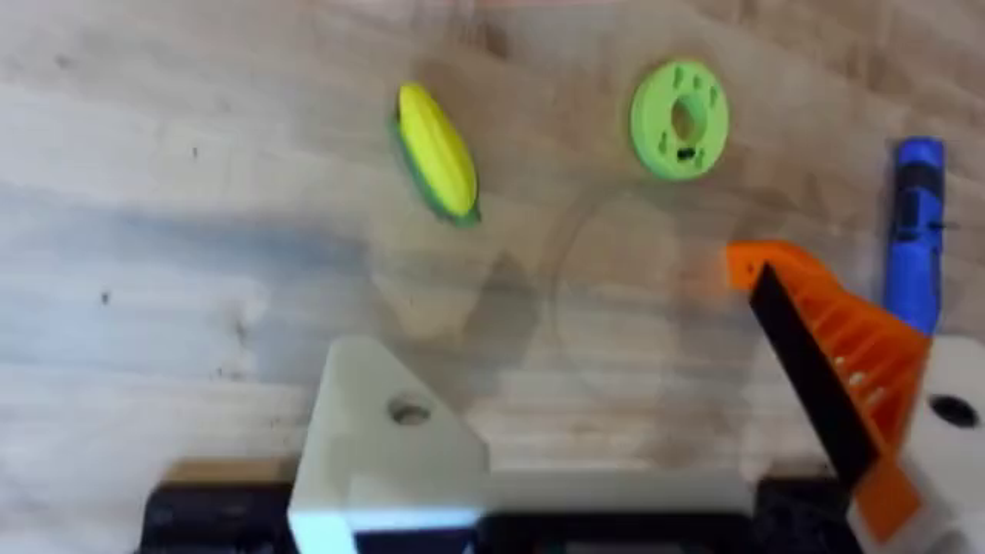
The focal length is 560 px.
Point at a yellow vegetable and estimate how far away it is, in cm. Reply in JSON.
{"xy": [434, 148], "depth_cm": 34.9}
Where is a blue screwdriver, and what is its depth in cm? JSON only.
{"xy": [916, 231], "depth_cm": 56.2}
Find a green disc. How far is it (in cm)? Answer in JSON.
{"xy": [677, 117], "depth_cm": 45.6}
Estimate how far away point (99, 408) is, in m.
0.305
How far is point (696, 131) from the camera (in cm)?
46.1
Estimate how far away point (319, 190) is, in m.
0.349
